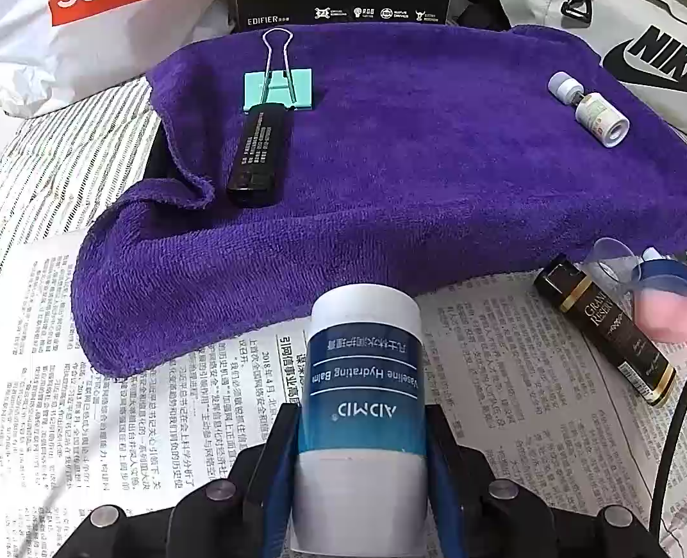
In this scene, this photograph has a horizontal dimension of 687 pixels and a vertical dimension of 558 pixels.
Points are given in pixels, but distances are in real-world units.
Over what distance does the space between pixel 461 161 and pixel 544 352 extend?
110 mm

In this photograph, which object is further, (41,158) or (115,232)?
(41,158)

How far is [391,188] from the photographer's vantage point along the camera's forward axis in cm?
18.1

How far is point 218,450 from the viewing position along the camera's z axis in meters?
0.12

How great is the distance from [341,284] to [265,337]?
0.03m

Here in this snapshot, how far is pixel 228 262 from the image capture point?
0.12 metres

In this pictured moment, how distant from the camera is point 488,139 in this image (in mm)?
212

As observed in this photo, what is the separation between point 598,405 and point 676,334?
0.181 feet

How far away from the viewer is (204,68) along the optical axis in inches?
8.77

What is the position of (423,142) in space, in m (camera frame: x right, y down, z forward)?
(0.043, -0.076, 0.205)

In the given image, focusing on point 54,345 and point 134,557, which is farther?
point 54,345

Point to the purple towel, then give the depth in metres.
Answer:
(430,177), 0.187 metres

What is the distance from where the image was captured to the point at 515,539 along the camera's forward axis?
0.06 meters

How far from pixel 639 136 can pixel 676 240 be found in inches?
4.38

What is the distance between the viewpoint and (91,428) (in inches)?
4.55

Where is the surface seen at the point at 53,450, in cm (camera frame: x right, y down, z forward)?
(-11.1, 6.1, 10.8)

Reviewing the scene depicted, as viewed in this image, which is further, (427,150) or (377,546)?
(427,150)

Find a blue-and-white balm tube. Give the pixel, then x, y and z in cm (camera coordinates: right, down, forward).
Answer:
[363,422], at (0.5, 3.4, 8.8)

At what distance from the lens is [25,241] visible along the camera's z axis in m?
0.17

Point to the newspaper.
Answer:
(121, 414)
